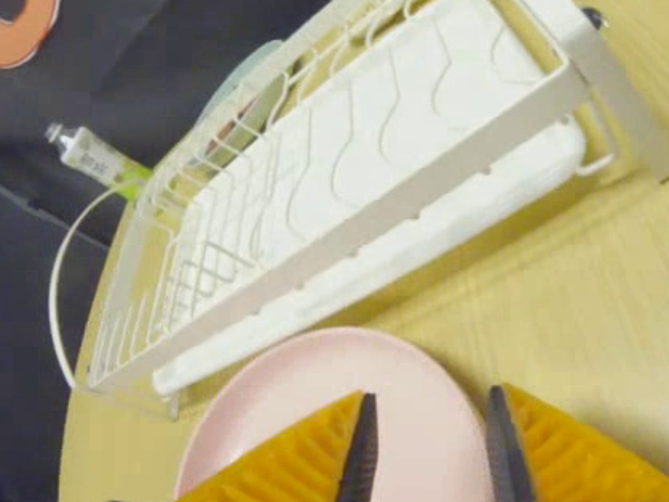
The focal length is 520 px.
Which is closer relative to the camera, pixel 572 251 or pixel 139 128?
pixel 572 251

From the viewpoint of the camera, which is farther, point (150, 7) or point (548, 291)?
point (150, 7)

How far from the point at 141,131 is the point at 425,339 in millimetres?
856

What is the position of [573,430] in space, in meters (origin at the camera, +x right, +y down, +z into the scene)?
(0.057, 0.054, 0.112)

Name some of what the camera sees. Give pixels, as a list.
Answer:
- dish rack [358,165]
- plate [422,477]

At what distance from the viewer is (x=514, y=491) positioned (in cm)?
9.0

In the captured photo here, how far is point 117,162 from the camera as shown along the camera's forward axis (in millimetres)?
624

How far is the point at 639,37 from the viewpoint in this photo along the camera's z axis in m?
0.207

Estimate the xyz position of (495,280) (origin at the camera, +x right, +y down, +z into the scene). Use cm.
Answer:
(6.9, 1.6, 21.4)

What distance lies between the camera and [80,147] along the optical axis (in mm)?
588

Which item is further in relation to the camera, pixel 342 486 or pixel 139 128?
pixel 139 128

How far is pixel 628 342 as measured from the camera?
0.155m

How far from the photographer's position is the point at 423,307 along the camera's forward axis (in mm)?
238

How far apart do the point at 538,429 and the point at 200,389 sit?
29.5cm

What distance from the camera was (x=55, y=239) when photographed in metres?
1.030

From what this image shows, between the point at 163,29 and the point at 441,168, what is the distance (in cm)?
77.5

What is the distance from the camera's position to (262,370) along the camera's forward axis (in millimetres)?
271

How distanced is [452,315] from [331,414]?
0.104m
